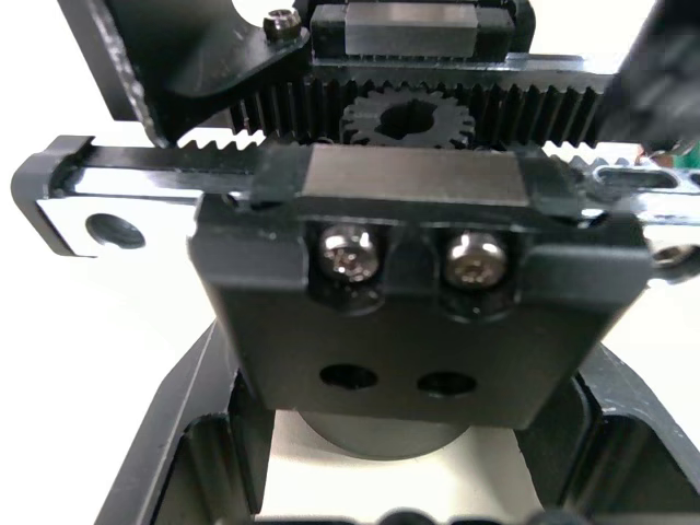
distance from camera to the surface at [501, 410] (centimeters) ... 5.0
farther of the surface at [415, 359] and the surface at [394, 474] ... surface at [394, 474]
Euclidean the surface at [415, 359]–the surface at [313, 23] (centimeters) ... 4.9
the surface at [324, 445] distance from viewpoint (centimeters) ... 8.8
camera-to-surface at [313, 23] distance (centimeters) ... 6.1
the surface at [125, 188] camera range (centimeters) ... 4.9
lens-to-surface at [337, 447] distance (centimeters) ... 8.7
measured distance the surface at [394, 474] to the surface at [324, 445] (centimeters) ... 1.5
